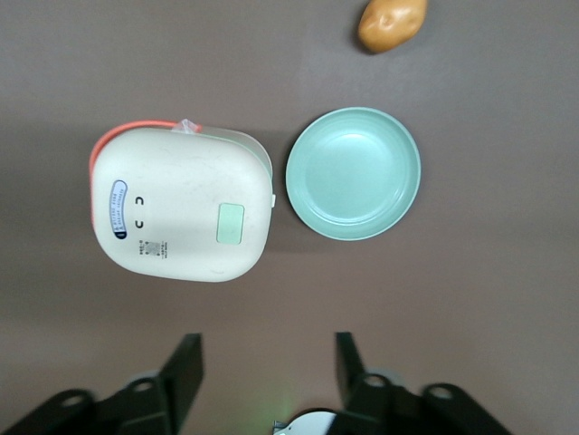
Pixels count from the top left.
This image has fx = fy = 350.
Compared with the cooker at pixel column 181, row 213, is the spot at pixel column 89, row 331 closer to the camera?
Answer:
no
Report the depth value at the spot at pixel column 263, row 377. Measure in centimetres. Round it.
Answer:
66 centimetres.
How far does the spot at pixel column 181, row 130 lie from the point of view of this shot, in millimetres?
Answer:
Somewhere near 361 millimetres.
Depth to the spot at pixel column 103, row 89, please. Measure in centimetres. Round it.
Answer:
I'd say 49 centimetres.
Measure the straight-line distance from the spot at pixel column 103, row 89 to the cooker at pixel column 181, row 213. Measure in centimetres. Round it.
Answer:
~27 centimetres
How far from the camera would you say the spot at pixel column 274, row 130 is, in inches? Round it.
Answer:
Its depth is about 20 inches.
